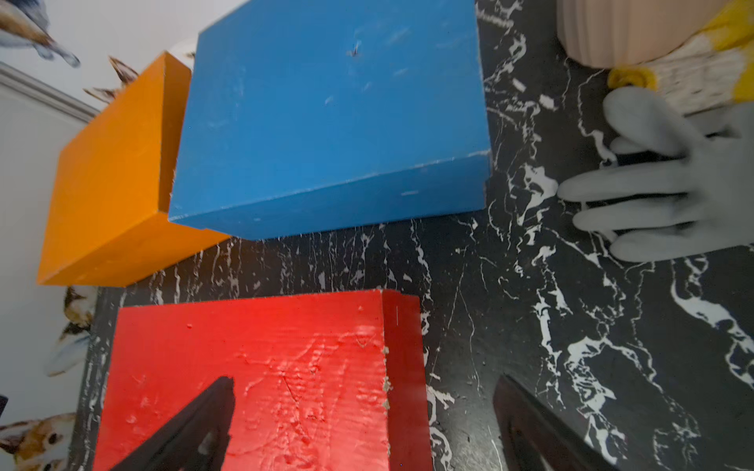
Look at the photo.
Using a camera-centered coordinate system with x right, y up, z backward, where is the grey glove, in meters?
(0.221, -0.003, -0.196)
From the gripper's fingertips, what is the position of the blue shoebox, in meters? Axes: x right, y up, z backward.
(-0.026, 0.133, -0.126)
